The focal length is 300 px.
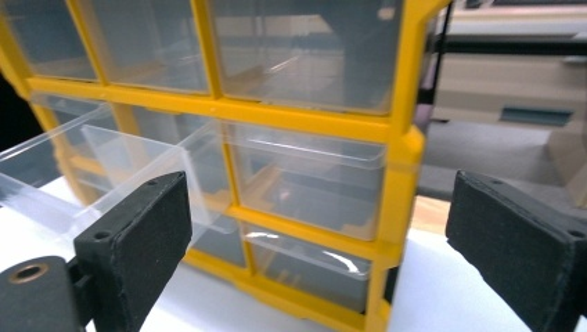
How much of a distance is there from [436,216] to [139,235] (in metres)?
0.43

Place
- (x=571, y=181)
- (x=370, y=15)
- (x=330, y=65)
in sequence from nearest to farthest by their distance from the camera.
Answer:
1. (x=370, y=15)
2. (x=330, y=65)
3. (x=571, y=181)

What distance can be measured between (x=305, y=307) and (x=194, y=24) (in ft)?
0.81

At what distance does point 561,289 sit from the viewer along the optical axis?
0.06m

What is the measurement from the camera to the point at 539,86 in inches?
43.18

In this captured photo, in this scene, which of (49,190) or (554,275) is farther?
(49,190)

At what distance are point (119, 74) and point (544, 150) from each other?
2032 mm

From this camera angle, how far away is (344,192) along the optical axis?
0.20 m

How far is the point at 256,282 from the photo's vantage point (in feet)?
0.99

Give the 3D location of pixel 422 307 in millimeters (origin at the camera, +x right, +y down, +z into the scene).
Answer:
(128, 138, 292)

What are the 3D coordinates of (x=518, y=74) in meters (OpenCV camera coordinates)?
(0.838, -0.344, 1.103)

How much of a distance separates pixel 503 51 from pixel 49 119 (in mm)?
1019

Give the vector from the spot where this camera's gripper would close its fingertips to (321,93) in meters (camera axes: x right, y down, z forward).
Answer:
(0.008, -0.051, 0.061)

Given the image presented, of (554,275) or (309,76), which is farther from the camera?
(309,76)

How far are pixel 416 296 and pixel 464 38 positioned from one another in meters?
0.85

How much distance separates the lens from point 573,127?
111.7cm

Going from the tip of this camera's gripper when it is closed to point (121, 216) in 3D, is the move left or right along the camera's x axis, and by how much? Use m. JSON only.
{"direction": "left", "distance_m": 0.049}

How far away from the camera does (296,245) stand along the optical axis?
24.1cm

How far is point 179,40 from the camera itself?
0.20 metres

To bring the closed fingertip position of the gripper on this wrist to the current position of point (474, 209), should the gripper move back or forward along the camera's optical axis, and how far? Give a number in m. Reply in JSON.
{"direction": "back", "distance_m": 0.026}

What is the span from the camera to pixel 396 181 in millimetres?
170

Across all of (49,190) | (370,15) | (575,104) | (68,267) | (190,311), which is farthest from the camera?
(575,104)

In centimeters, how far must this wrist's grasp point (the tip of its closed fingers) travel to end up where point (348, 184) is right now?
8.8

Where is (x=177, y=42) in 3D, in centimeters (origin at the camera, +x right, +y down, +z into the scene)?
(-7.8, -8.5, 20.3)

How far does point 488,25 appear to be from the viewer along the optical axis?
955 mm

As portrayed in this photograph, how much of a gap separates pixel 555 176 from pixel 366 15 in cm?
176.8

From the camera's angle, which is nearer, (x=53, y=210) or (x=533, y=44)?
(x=53, y=210)
